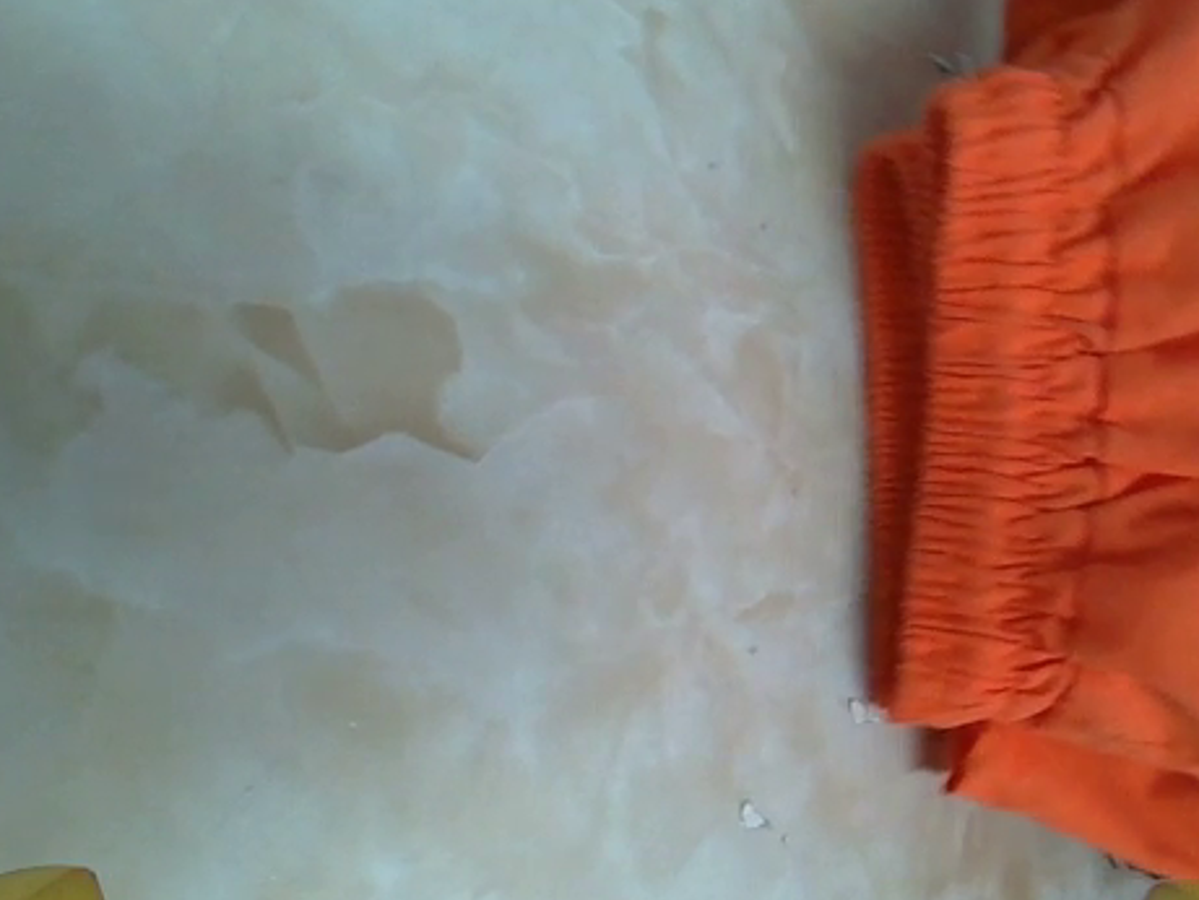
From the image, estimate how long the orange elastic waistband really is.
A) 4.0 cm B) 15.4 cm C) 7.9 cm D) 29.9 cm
B
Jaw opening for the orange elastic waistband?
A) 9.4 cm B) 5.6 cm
B
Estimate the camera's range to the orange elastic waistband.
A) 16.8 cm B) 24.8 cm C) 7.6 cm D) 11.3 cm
B
